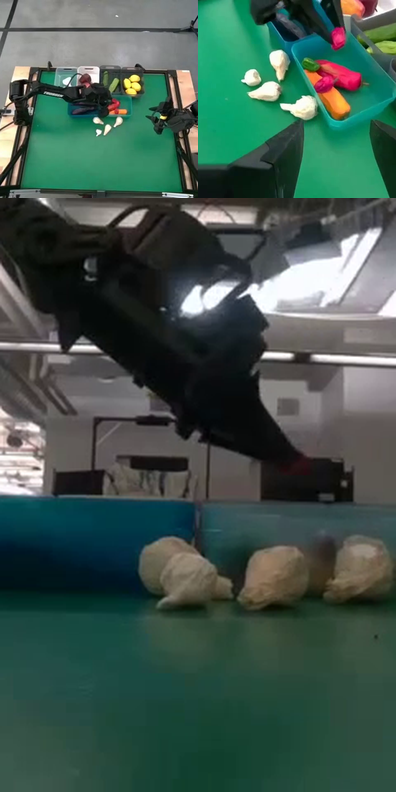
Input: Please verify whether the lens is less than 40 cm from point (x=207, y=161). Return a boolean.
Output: True
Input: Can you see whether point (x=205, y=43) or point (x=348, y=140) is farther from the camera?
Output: point (x=205, y=43)
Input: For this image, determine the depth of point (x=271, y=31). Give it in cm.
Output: 48.8
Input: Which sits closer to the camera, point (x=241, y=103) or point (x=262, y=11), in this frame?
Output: point (x=262, y=11)
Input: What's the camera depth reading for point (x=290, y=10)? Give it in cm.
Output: 27.1
